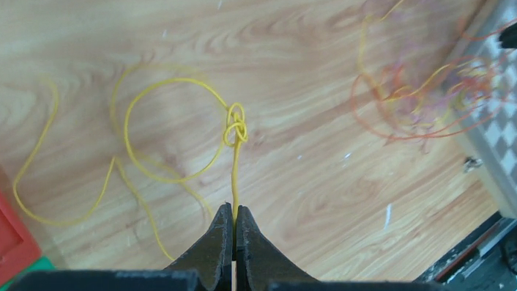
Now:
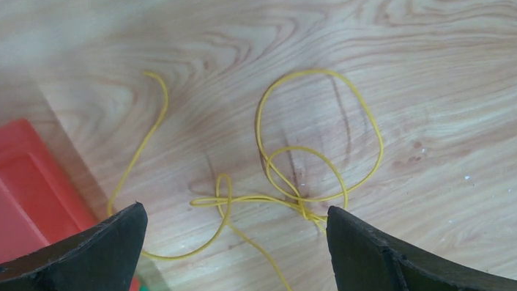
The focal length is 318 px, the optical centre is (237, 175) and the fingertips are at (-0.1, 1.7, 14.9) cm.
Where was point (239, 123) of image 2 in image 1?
[123, 119]
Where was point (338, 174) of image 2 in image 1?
[205, 157]
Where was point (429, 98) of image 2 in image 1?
[255, 101]
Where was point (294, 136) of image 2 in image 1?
[165, 129]
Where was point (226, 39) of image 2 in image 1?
[106, 61]
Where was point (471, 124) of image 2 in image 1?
[288, 118]
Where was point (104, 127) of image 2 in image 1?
[11, 123]
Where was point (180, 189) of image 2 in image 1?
[78, 174]
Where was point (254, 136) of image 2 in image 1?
[135, 129]
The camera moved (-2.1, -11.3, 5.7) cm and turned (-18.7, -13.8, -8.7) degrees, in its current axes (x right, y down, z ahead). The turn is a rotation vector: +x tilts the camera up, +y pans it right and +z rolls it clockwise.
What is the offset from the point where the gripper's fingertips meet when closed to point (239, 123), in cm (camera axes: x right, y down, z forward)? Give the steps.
In image 1: (123, 119)
Lens distortion: small
With the camera's turn undone = (123, 119) rotated by (18.7, 13.8, 8.7) degrees = (214, -5)
Shift in y = -5 - 123 = -128 px
Pixels from centre = -5 - 175 = -180 px
Depth = (focal length * move down - pixels from centre * move ahead) / shift = (318 * (-11.3) - (-180) * 5.7) / (-128) = (-3593.4 - (-1026)) / (-128) = -2567.4 / (-128) = 20.1 cm
Right of the camera = (x - centre x) * depth / focal length = (239 - 237) * 20.1 / 318 = 0.1 cm
Down from the camera = (y - centre y) * depth / focal length = (123 - 175) * 20.1 / 318 = -3.3 cm
Offset = (right, down, depth) - fingertips = (0.1, -3.3, 20.1) - (-0.1, 1.7, 14.9) = (0.2, -5.0, 5.2) cm
Between the fingers? no
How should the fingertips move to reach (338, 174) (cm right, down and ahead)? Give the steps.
In image 1: (205, 157)
Lens distortion: small
With the camera's turn undone = (205, 157) rotated by (18.7, 13.8, 8.7) degrees = (295, 47)
Shift in y = 47 - 174 = -127 px
Pixels from centre = 47 - 175 = -128 px
Depth = (focal length * move down - pixels from centre * move ahead) / shift = (318 * (-11.3) - (-128) * 5.7) / (-127) = (-3593.4 - (-729.6)) / (-127) = -2863.8 / (-127) = 22.5 cm
Right of the camera = (x - centre x) * depth / focal length = (338 - 237) * 22.5 / 318 = 7.1 cm
Down from the camera = (y - centre y) * depth / focal length = (174 - 175) * 22.5 / 318 = -0.1 cm
Offset = (right, down, depth) - fingertips = (7.1, -0.1, 22.5) - (-0.1, 1.7, 14.9) = (7.2, -1.8, 7.6) cm
Between the fingers? no
